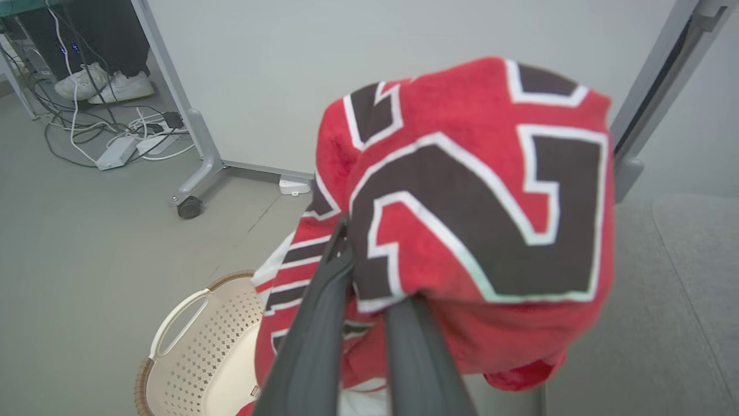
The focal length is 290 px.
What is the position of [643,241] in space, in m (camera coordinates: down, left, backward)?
(0.036, -0.291, -0.282)

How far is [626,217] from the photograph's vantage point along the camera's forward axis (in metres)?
0.321

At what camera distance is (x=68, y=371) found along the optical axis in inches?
19.31

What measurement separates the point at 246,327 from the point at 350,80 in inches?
20.73

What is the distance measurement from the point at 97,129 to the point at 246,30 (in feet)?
3.665

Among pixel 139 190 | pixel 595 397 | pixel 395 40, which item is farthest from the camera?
pixel 139 190

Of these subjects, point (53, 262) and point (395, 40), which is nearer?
point (395, 40)

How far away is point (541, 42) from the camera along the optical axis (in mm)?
441

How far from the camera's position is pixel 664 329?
0.219 m

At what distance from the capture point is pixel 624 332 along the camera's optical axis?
9.84 inches

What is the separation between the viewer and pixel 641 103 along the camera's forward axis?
1.492 feet

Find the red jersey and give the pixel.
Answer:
(478,219)

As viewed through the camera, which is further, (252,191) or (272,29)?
(252,191)

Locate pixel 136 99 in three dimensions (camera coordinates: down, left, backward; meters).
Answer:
(-0.543, 1.165, -1.387)

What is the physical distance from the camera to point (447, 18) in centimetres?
45.7

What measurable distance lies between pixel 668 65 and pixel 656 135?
0.130 metres

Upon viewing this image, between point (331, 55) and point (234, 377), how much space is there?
617 mm

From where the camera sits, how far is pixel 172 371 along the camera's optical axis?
0.396 m
